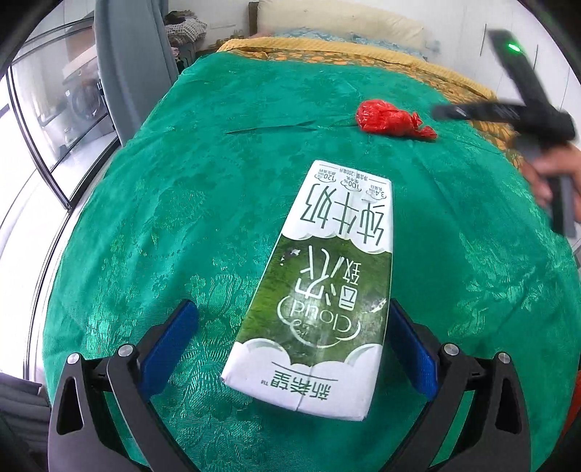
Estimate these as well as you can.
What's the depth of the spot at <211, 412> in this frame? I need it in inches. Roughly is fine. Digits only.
3
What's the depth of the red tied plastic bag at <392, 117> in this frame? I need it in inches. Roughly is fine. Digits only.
8
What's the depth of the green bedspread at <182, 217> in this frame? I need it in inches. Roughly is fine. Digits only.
6
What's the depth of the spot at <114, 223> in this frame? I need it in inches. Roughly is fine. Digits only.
6
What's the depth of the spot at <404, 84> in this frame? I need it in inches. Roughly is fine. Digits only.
16
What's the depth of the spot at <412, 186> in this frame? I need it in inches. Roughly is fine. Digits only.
7
